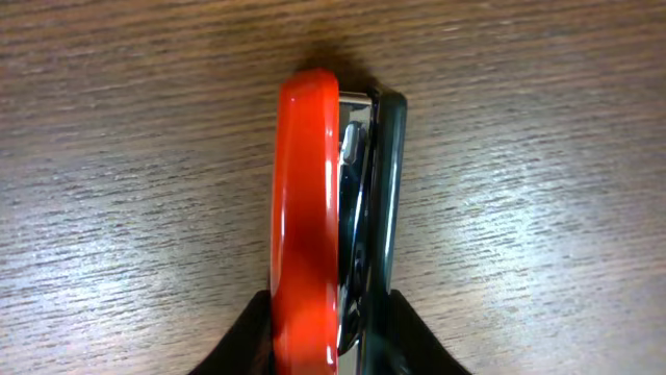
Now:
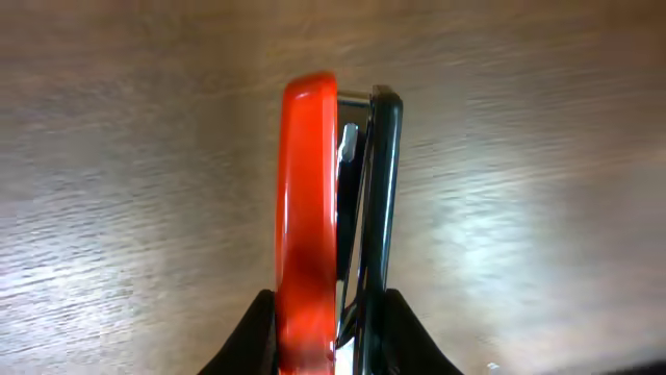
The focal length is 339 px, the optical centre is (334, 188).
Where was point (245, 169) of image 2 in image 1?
[246, 267]
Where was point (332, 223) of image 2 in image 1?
moved
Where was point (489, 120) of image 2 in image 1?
[586, 201]
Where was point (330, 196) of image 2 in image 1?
moved
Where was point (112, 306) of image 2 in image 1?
out of view
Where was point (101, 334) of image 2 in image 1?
out of view
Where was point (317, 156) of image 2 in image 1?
moved
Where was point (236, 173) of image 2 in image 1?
[235, 272]
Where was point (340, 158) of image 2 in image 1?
moved
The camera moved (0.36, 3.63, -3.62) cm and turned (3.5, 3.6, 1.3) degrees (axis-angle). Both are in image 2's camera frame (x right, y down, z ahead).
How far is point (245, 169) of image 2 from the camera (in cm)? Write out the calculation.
Same point in image 1: (246, 267)
Lens distortion: small
With the camera's turn undone = (246, 267) rotated by (-3.5, -3.6, -1.3) degrees = (223, 293)
Parallax in y = 293 - 169 = 124 px
Pixels from centre = 293 - 188 = 105 px
Depth = (focal length * move down - pixels from centre * move ahead) / parallax = (339 * 3.63 - 105 * (-3.62)) / 124 = (1230.57 - (-380.1)) / 124 = 1610.67 / 124 = 13.0 cm
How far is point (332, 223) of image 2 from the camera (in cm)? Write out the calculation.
Same point in image 1: it moved, so can't triangulate
Depth by eye ~ 7.3 cm
